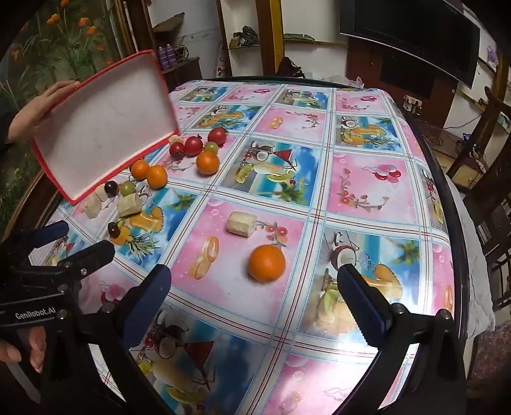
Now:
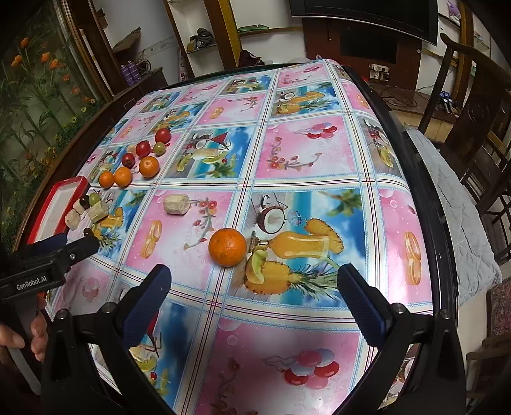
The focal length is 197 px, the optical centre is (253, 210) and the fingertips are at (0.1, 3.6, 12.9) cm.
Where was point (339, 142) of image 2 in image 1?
[404, 190]
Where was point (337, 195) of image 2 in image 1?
[401, 244]
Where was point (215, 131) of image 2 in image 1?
[277, 144]
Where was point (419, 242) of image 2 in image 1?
[452, 294]
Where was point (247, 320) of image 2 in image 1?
[315, 356]
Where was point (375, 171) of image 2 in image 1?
[431, 226]
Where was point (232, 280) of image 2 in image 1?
[304, 317]
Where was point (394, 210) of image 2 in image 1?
[441, 265]
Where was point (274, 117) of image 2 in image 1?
[339, 145]
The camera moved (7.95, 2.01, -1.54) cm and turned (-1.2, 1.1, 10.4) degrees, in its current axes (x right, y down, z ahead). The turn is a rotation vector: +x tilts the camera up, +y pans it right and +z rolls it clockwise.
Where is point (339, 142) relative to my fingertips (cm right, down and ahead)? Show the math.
Match in image 1: (404, 190)
Lens distortion: too large to triangulate
Depth by eye ≈ 22.8 cm
Right of the camera ≈ 11.2 cm
Down from the camera ≈ -8.9 cm
Offset = (right, down, depth) − fingertips = (11.2, -8.9, 22.8) − (0.1, 3.6, 12.9) = (11.1, -12.5, 9.9) cm
Between the fingers? no
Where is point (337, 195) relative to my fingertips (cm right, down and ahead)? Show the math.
Match in image 1: (401, 244)
Lens distortion: too large to triangulate
Depth by eye ≈ 19.2 cm
Right of the camera ≈ 8.8 cm
Down from the camera ≈ -1.6 cm
Offset = (right, down, depth) − fingertips = (8.8, -1.6, 19.2) − (0.1, 3.6, 12.9) = (8.7, -5.2, 6.3) cm
Between the fingers? no
